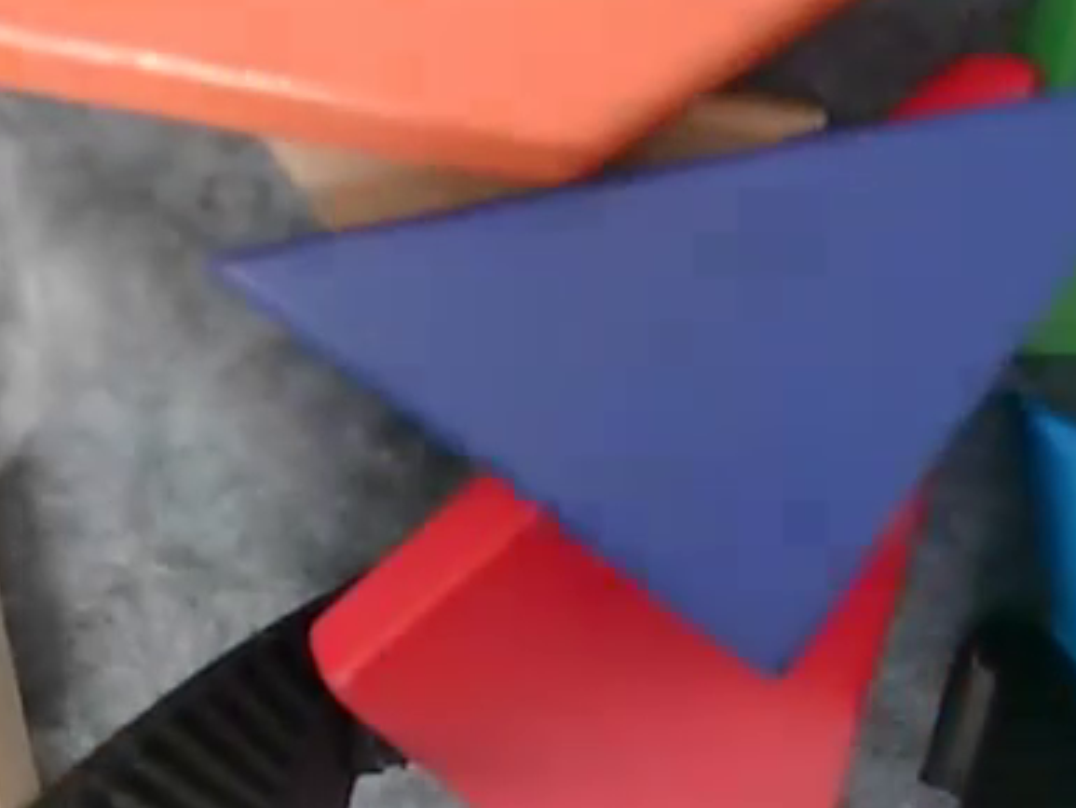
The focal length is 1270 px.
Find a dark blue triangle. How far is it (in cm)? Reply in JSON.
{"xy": [722, 356], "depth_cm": 7.9}
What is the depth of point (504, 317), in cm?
7.9
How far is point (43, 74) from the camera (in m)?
0.080
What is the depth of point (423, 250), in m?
0.078
